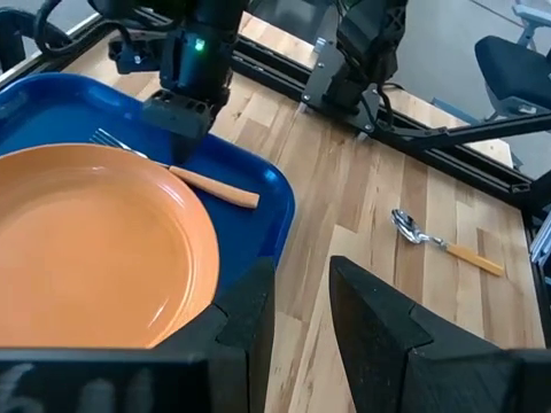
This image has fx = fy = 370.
Please report the distance between the lens and the surface at (458, 280). A rough figure will do.
50 centimetres, roughly.
Compare the surface at (456, 129) with the surface at (272, 243): which one is closer to the camera?
The surface at (272, 243) is closest.
Estimate the camera's range to the surface at (108, 258). A rough figure will do.
About 36 centimetres from the camera.
From where this photo was taken, how far away is the surface at (381, 334)? A rough figure will do.
The camera is 7 centimetres from the surface at (381, 334).
What's the z-distance of the surface at (358, 366) from the camera? A rough figure will do.
Roughly 8 centimetres.
Compute the depth of the surface at (330, 326) in camera coordinates. A rough figure will do.
40 centimetres, roughly.
I want to know how far the surface at (272, 243) is from the surface at (458, 280). A rough figure will do.
It comes to 27 centimetres.
